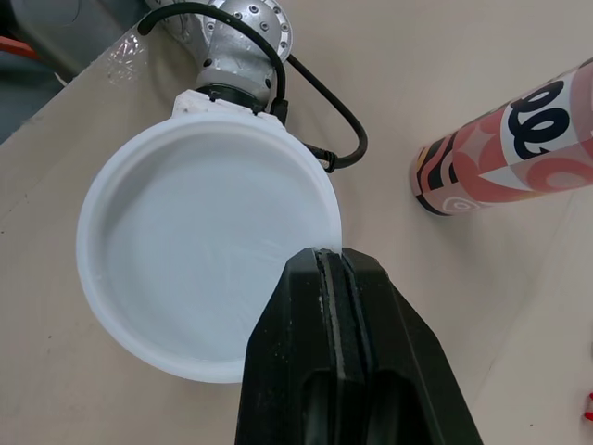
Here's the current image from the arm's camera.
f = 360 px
The spot at (163, 260) and the spot at (268, 84): which of them is farther from the lens? Tell me briefly.
Answer: The spot at (268, 84), it's more distant.
Based on this photo, what's the distance between the spot at (262, 136) and the lid at (205, 288)? Tell me briefly.
Answer: Around 45 mm.
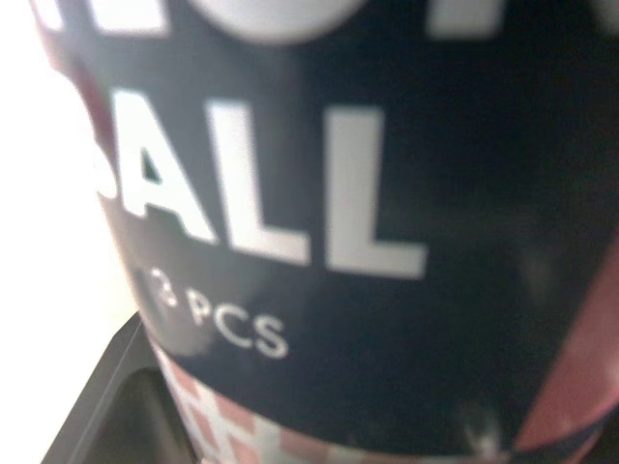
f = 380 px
Based on this photo, what's the distance between the tube at (387, 242) and the spot at (160, 187)? Tell me briefly.
Answer: Around 41 mm.
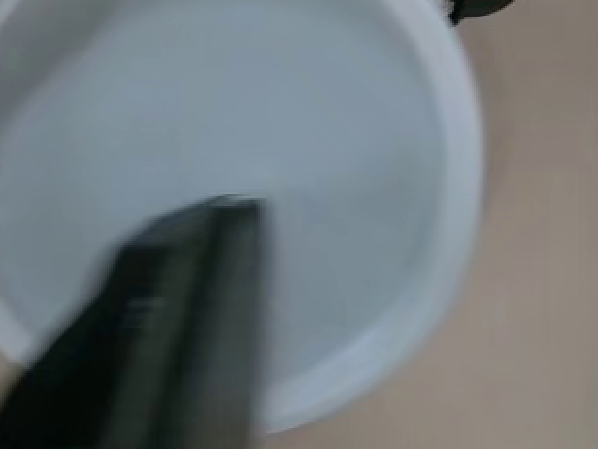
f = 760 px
Based on this photo, what's the distance between the white lid at (206, 173) and the spot at (567, 197)? Tell me briefly.
Answer: Around 203 mm.
